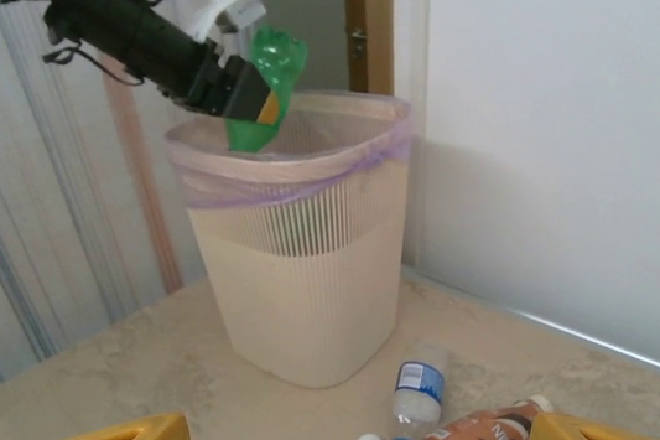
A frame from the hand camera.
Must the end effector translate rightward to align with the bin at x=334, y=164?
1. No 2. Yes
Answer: 1. No
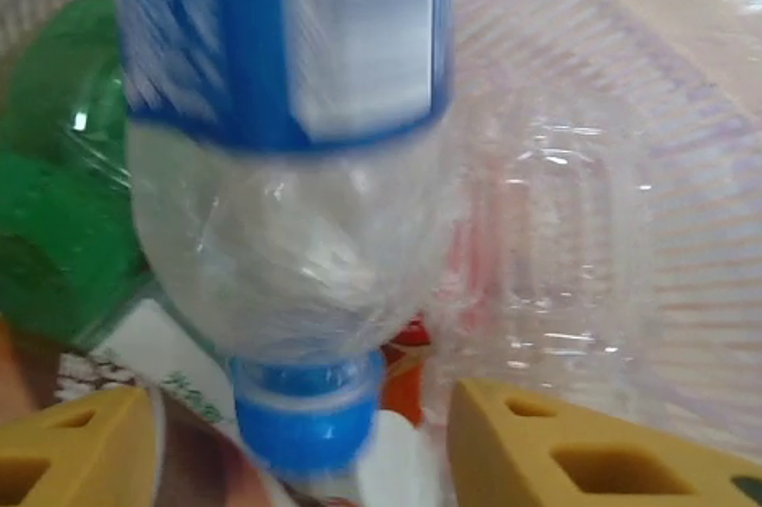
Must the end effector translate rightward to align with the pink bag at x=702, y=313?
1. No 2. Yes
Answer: 2. Yes
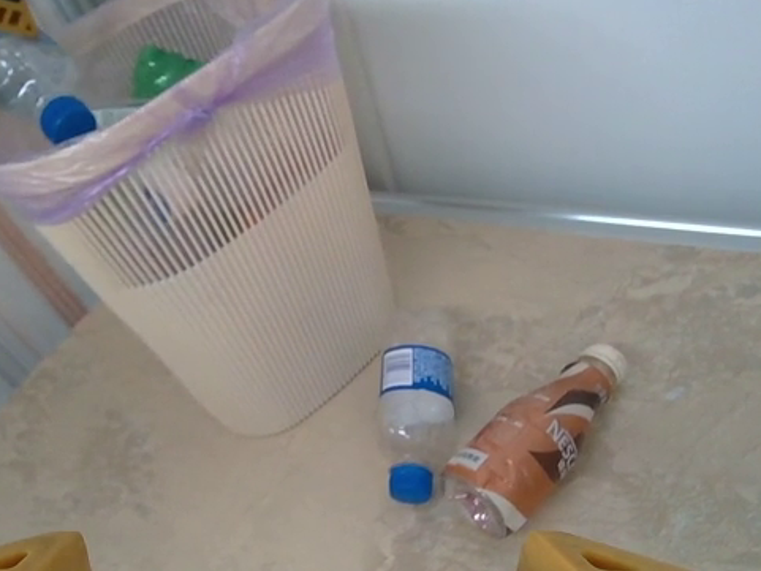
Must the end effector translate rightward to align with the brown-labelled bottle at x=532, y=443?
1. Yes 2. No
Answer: 1. Yes
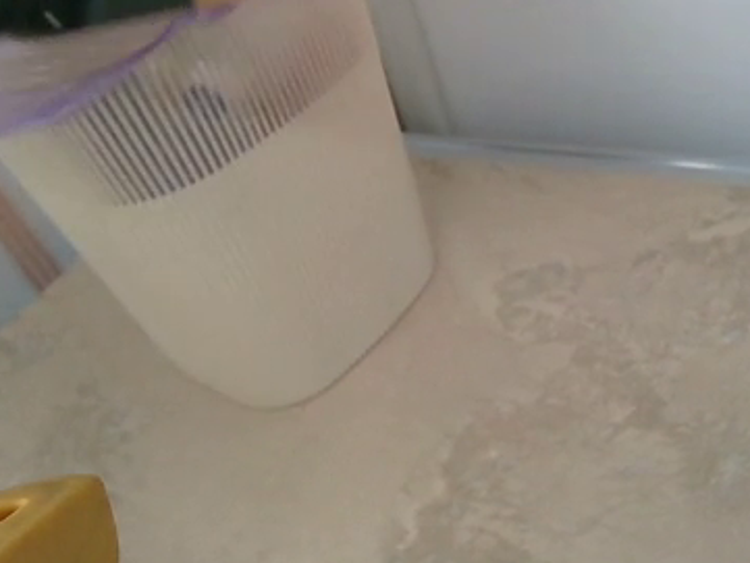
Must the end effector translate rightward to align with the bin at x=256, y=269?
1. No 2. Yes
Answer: 1. No
